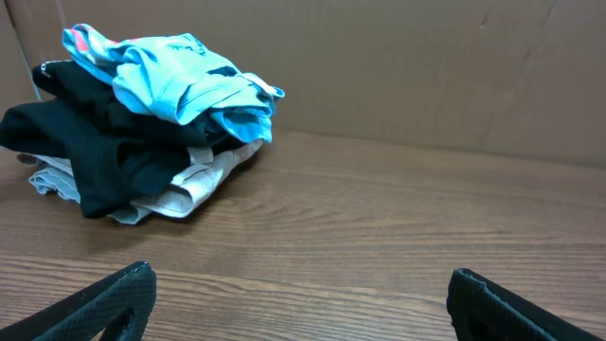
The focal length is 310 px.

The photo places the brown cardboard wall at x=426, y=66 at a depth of 54.2 cm.
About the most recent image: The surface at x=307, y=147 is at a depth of 56.5 cm.
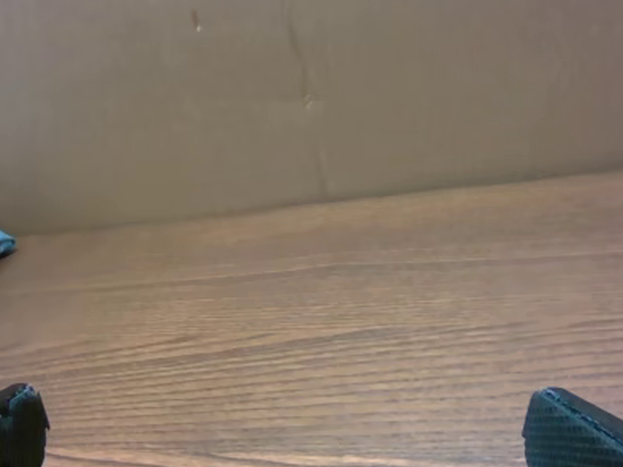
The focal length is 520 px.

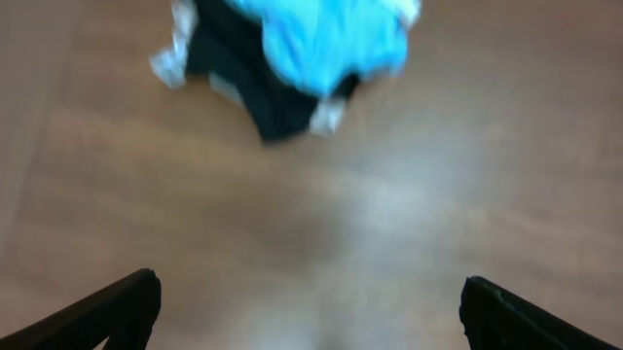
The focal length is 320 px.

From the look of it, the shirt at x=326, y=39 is 33.2 cm from the camera.
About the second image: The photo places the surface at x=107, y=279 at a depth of 57.1 cm.
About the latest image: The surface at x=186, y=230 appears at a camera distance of 46.7 cm.
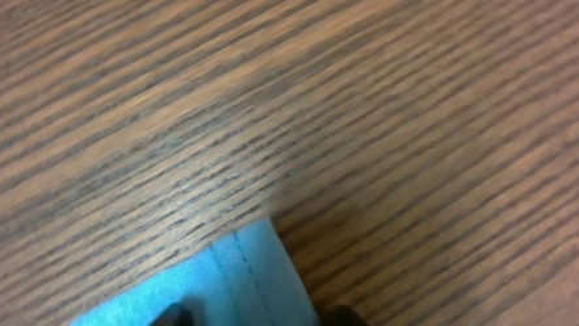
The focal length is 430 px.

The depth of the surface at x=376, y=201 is 10.2 cm.
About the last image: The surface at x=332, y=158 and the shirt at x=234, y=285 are 3.8 cm apart.
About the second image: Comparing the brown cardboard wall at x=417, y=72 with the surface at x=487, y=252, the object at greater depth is the brown cardboard wall at x=417, y=72.
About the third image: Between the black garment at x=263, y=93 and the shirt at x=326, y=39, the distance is 9.5 cm.
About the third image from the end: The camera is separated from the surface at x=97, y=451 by 34.5 cm.
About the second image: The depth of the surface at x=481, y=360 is 36.0 cm.
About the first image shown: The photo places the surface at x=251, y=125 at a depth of 35.7 cm.
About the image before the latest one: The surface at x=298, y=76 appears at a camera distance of 33.8 cm.
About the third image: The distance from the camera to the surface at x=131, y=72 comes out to 49.1 cm.
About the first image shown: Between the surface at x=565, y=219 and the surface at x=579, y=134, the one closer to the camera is the surface at x=565, y=219.
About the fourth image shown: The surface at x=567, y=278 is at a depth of 10.2 cm.
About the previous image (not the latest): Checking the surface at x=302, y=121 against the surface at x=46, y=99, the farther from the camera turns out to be the surface at x=46, y=99.
